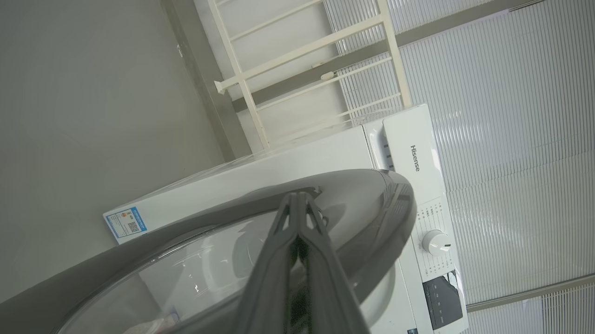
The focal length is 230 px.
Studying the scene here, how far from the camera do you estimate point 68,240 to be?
1.687 ft

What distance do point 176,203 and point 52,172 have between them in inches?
12.23

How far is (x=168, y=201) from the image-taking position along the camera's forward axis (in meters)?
0.475

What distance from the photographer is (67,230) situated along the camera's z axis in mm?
515

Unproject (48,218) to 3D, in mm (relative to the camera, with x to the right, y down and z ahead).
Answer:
(-575, 130, 493)

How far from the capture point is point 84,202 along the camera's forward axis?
51.5cm

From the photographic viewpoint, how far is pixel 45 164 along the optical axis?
1.573ft

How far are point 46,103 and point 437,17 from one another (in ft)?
4.112

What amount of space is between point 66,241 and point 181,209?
0.323 m

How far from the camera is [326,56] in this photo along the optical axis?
918mm

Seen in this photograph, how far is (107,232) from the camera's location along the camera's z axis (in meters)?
0.526

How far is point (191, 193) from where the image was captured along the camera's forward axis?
445mm

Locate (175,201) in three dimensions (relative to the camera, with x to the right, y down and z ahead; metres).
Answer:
(-0.253, 0.083, 0.470)

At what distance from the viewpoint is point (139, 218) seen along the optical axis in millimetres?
499

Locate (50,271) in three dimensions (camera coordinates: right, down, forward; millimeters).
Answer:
(-546, 243, 466)

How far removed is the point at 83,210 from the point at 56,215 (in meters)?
0.066

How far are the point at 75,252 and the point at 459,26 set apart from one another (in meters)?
1.406
